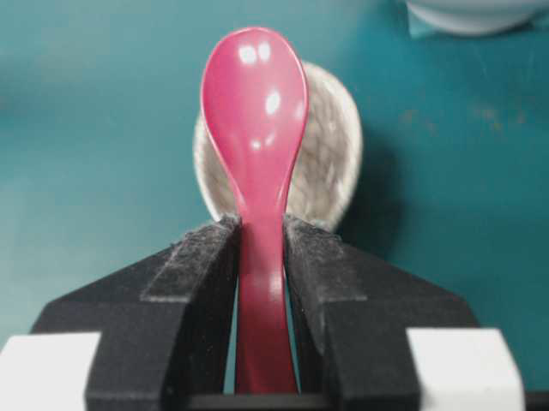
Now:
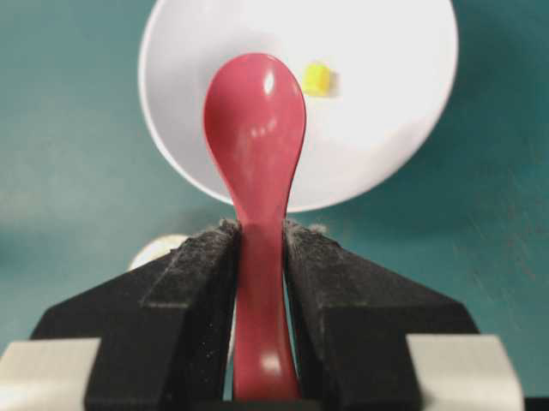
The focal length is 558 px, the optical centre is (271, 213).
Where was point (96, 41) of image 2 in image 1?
out of view
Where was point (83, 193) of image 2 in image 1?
[167, 53]
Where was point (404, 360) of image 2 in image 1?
on the gripper
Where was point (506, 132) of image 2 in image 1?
out of view
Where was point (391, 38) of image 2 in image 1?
out of view
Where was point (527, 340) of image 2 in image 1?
out of view
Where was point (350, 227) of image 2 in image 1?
[523, 111]
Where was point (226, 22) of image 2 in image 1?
out of view
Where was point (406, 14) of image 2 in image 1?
out of view
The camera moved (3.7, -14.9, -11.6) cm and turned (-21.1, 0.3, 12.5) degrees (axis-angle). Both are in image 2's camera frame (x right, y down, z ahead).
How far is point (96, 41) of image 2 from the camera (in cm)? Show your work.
Match in image 1: out of view, so can't triangulate
Depth by eye ≈ 36.8 cm
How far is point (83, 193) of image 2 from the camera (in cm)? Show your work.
Match in image 1: (167, 53)
Lens distortion: small
Without the rotation = (167, 53) rotated by (21.1, -0.3, -12.5) degrees = (80, -172)
Disparity in y = -172 - 193 = -365 px
Pixels from centre = -172 - 213 = -385 px
Depth = (focal length · move down - pixels from centre · move ahead) / disparity = (558 · (-14.9) - (-385) · (-11.6)) / (-365) = (-8314.2 - 4466) / (-365) = -12780.2 / (-365) = 35.0 cm
